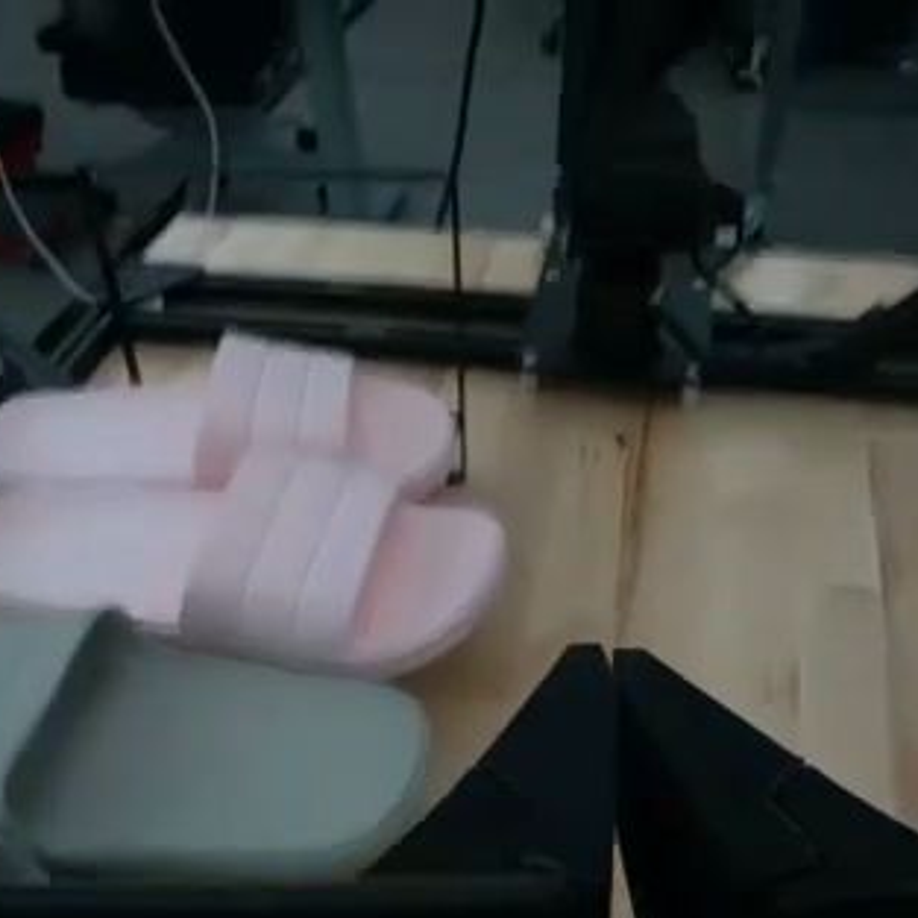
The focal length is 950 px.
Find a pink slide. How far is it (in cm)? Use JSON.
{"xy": [300, 573], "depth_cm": 40.4}
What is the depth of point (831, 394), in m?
0.632
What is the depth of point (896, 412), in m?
0.619
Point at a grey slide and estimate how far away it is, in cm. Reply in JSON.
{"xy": [156, 761], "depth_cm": 36.4}
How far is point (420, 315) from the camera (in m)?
0.693
